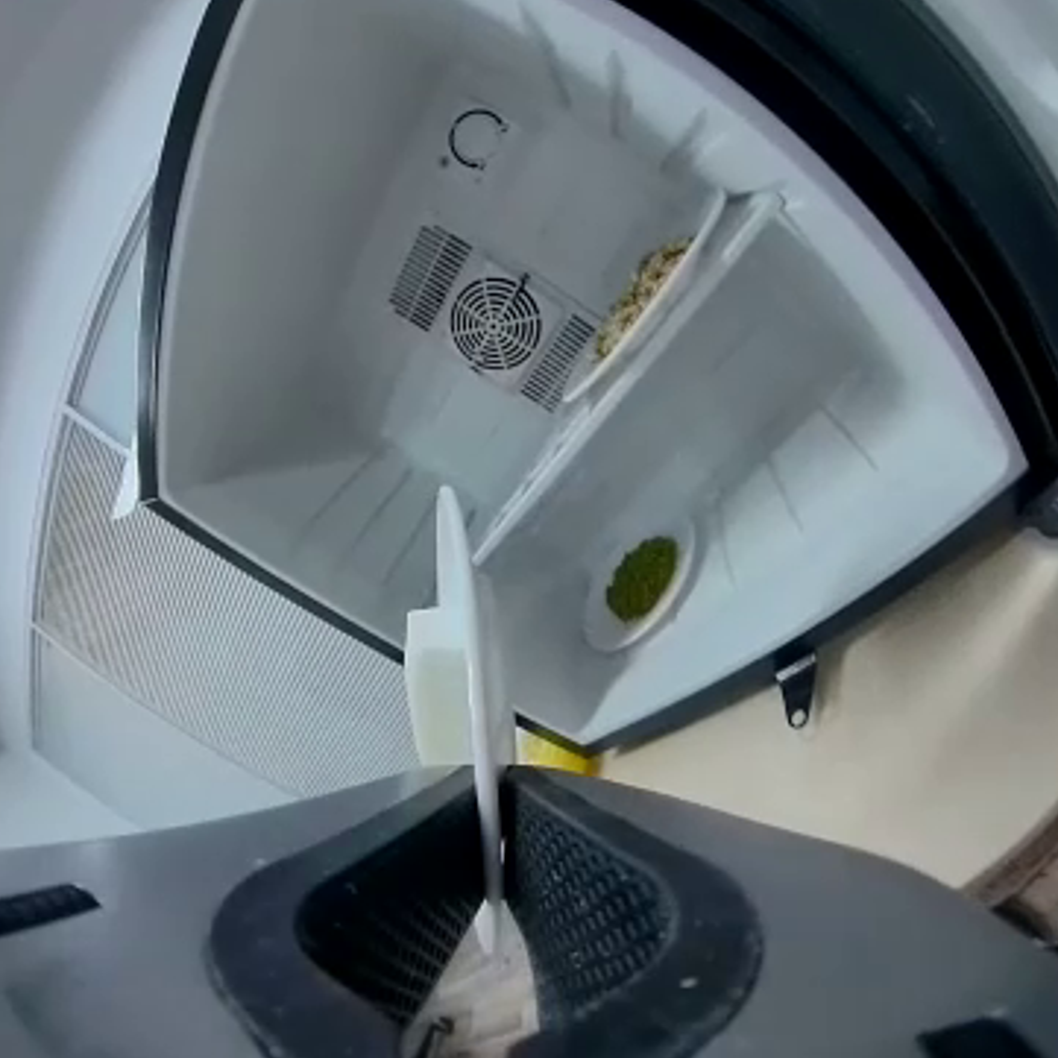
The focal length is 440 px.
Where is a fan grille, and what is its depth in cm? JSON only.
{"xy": [496, 323], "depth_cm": 35.3}
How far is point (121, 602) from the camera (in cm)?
151.7
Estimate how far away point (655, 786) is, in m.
0.33
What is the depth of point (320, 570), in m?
0.34
